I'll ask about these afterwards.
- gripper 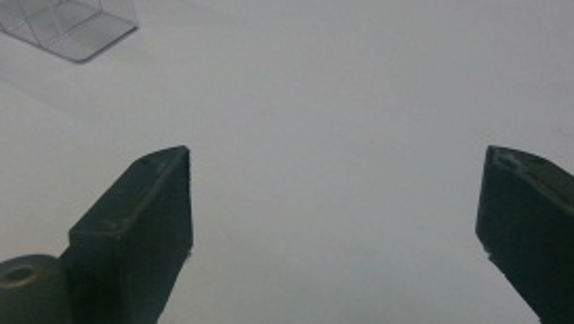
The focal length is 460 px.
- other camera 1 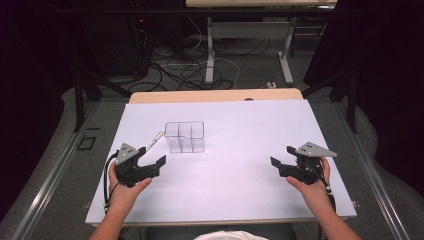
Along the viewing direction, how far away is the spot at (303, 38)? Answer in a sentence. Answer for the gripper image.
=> The distance from the camera to the spot at (303, 38) is 32.2 centimeters.
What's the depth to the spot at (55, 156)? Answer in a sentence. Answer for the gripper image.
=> The spot at (55, 156) is at a depth of 25.1 centimeters.
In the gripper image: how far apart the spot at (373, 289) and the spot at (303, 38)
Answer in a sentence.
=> The estimated distance from the spot at (303, 38) to the spot at (373, 289) is 19.3 centimeters.
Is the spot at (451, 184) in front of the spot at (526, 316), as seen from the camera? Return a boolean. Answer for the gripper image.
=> false
